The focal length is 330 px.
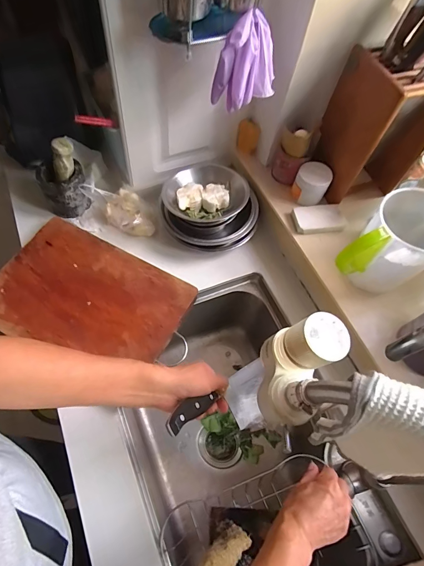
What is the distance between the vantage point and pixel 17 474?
410 mm

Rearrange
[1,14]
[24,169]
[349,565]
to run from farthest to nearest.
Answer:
[24,169] → [1,14] → [349,565]

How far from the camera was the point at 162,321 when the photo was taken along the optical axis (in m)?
0.636

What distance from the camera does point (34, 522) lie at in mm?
370

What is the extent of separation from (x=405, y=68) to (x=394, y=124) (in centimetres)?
8.6

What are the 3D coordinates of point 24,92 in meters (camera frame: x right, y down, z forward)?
(-0.447, -0.442, 0.773)

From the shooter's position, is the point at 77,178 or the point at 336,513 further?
the point at 77,178

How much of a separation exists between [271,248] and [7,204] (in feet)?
2.618

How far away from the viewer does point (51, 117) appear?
83.6 cm

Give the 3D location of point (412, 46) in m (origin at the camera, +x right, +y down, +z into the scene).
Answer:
(0.305, -0.361, 0.590)

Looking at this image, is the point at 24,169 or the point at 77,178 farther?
the point at 24,169

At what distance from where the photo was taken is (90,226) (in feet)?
2.477

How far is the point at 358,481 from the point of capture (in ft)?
1.733

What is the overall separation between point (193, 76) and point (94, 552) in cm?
83.7

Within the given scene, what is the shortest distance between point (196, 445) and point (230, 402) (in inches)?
13.08

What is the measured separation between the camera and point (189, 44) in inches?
19.77

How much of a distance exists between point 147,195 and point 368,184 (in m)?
0.492

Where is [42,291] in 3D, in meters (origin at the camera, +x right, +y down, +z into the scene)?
(-0.353, 0.021, 0.641)

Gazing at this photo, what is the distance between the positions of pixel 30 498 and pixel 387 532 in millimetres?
586

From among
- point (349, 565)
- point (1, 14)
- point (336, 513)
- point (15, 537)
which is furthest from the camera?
point (1, 14)

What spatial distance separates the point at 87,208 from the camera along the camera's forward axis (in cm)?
77.2

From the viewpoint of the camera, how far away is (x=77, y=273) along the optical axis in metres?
0.670

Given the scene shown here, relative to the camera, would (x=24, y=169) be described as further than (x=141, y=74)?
Yes
